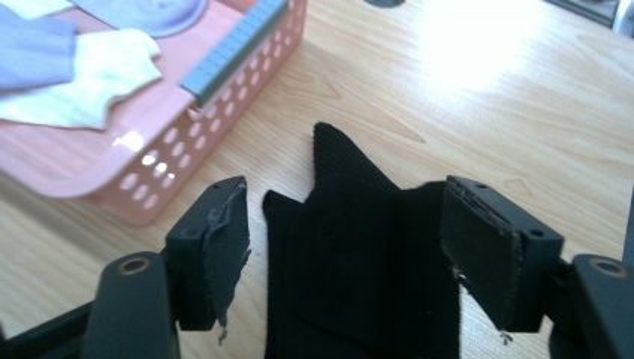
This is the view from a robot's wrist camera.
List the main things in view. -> Pink basket, light-colored fabric items, black fabric item, wood-grain surface, gripper fingers
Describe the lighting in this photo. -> Bright, with glare on the surface
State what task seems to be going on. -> The gripper seems to be handling a black fabric item, perhaps to fold it or put it in a basket.
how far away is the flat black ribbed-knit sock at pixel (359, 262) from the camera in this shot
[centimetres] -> 19.8
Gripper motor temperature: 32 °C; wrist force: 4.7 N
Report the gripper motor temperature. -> 32 °C
